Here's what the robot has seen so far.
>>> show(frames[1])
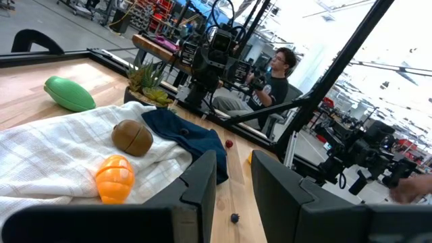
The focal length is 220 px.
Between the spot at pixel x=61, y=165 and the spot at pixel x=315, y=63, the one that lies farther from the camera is the spot at pixel x=315, y=63.
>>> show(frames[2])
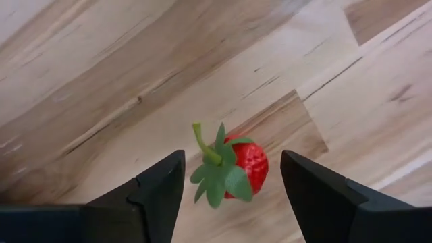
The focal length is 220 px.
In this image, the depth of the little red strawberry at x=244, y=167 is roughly 10.2 cm.
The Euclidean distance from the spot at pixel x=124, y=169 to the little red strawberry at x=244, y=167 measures 6.8 cm.
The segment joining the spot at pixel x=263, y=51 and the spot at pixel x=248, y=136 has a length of 4.6 cm.
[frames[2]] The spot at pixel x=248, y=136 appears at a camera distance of 12.2 cm.
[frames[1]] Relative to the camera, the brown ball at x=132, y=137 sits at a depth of 35.4 cm.
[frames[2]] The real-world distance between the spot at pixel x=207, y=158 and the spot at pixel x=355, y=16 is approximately 10.4 cm.
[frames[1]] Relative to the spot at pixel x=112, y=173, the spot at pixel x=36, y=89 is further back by 14.2 cm.
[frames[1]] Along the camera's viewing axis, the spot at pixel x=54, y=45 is 54.4 cm out.
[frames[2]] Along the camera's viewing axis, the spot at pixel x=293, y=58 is 11.3 cm out.
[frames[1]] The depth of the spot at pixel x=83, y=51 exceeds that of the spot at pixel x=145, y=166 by 32.3 cm.
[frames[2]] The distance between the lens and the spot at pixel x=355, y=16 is 10.9 cm.
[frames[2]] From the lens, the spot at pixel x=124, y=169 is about 12.2 cm away.
